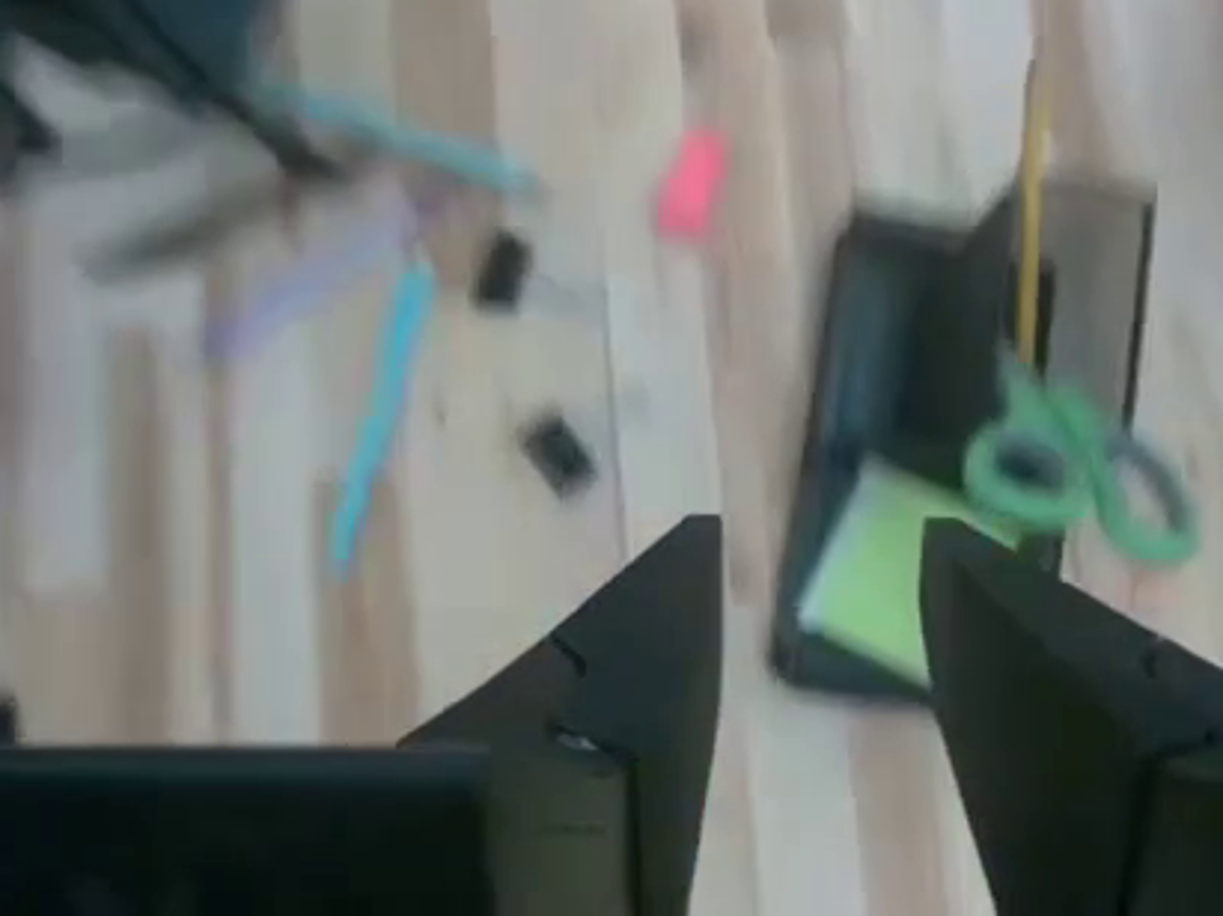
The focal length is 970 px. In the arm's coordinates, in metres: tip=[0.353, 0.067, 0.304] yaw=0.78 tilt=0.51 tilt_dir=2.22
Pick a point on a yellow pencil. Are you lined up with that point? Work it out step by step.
Yellow pencil: at (1031, 173)
Spot straight below the gripper: (702, 530)
Gap right in the image: about 0.117 m
Gap up in the image: about 0.134 m
Image right, in the arm's axes = (cos(yaw), sin(yaw)) = (cos(0.78), sin(0.78)) = (0.711, 0.703)
Image up, in the arm's axes = (-sin(yaw), cos(yaw)) = (-0.703, 0.711)
Move = gap right * image right + gap up * image up = 0.117 * (0.711, 0.703) + 0.134 * (-0.703, 0.711) = (-0.011, 0.178) m
Goal = tip + move = (0.353, 0.067) + (-0.011, 0.178) = (0.342, 0.245) m
Distance to move = sqrt((-0.011)^2 + 0.178^2) = 0.178 m
Lined up (within 0.02 m)? 0.178 >= 0.02, so no
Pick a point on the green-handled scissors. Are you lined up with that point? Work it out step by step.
Green-handled scissors: at (1072, 477)
Spot straight below the gripper: (702, 530)
Gap right in the image: about 0.110 m
Gap up in the image: about 0.018 m
Image right, in the arm's axes = (cos(yaw), sin(yaw)) = (cos(0.78), sin(0.78)) = (0.711, 0.703)
Image up, in the arm's axes = (-sin(yaw), cos(yaw)) = (-0.703, 0.711)
Move = gap right * image right + gap up * image up = 0.110 * (0.711, 0.703) + 0.018 * (-0.703, 0.711) = (0.066, 0.090) m
Goal = tip + move = (0.353, 0.067) + (0.066, 0.090) = (0.419, 0.157) m
Distance to move = sqrt(0.066^2 + 0.090^2) = 0.112 m
Lined up (within 0.02 m)? 0.112 >= 0.02, so no
